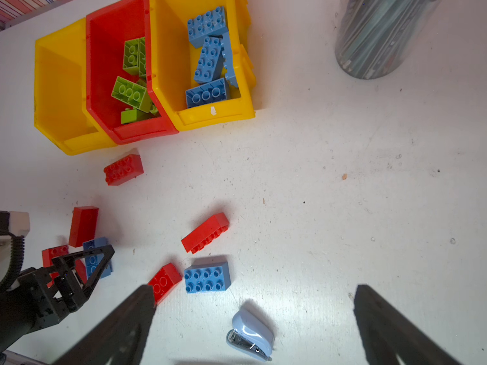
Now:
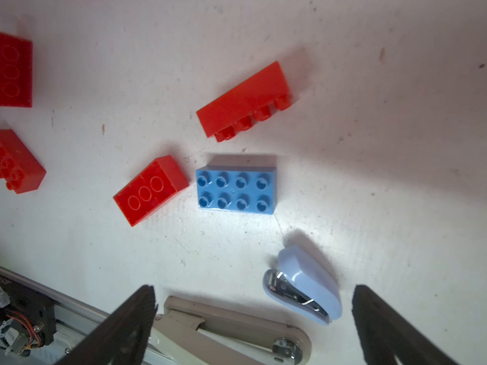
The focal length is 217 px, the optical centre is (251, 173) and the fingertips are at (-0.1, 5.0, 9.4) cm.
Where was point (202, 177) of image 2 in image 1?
[187, 273]
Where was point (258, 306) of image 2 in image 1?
[230, 360]
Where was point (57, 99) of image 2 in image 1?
[109, 237]
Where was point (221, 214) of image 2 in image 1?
[201, 295]
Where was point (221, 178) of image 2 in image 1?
[196, 273]
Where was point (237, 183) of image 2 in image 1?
[204, 274]
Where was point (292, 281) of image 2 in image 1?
[241, 333]
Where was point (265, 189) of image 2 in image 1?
[219, 276]
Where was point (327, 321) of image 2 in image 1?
[266, 359]
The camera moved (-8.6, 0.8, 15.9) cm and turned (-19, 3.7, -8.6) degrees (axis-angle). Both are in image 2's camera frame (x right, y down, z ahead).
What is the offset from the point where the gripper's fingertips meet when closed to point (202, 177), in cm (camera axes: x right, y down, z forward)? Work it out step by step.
Match in image 1: (187, 273)
Lens distortion: small
With the camera's turn undone = (187, 273) rotated by (19, -3.7, 8.6) degrees = (169, 186)
Shift in x = 169 - 202 = -33 px
Pixels from centre = 169 - 251 = -82 px
Depth = (focal length · move right - pixels from centre · move ahead) / shift = (217 · (-8.6) - (-82) · 15.9) / (-33) = (-1866.2 - (-1303.8)) / (-33) = -562.4 / (-33) = 17.0 cm
Right of the camera ≈ -3.7 cm
Down from the camera ≈ 0.2 cm
From the fingertips = (right, down, depth) - fingertips = (-3.7, 0.2, 17.0) - (-0.1, 5.0, 9.4) = (-3.6, -4.8, 7.6) cm
Would closing now pinch that exact spot? no
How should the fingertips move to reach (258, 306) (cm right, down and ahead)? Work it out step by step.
Match in image 1: (230, 360)
Lens distortion: small
With the camera's turn undone = (230, 360) rotated by (19, -3.7, 8.6) degrees = (203, 256)
Shift in x = 203 - 258 = -55 px
Pixels from centre = 203 - 251 = -48 px
Depth = (focal length · move right - pixels from centre · move ahead) / shift = (217 · (-8.6) - (-48) · 15.9) / (-55) = (-1866.2 - (-763.2)) / (-55) = -1103 / (-55) = 20.1 cm
Right of the camera ≈ 0.7 cm
Down from the camera ≈ 11.5 cm
From the fingertips = (right, down, depth) - fingertips = (0.7, 11.5, 20.1) - (-0.1, 5.0, 9.4) = (0.8, 6.5, 10.7) cm
Would closing now pinch that exact spot? no
